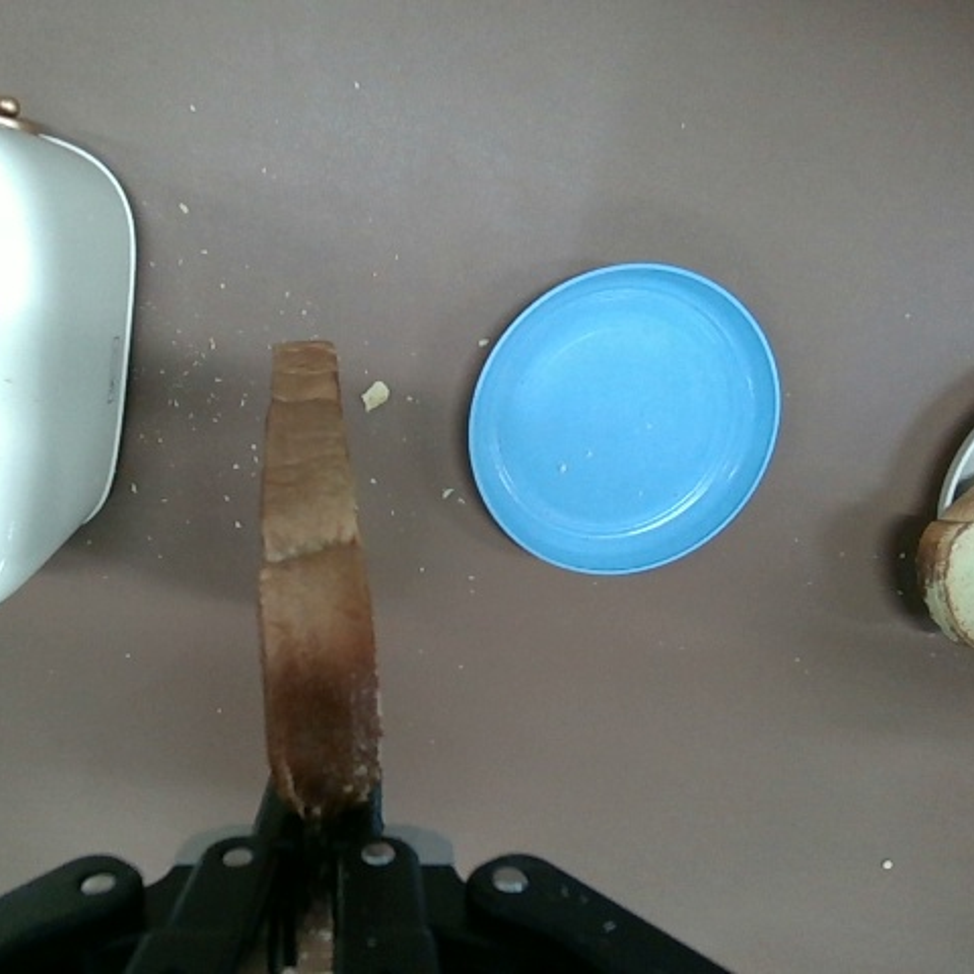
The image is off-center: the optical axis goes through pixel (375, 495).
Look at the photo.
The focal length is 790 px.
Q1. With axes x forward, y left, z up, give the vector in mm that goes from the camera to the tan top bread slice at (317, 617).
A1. (131, 10, -20)

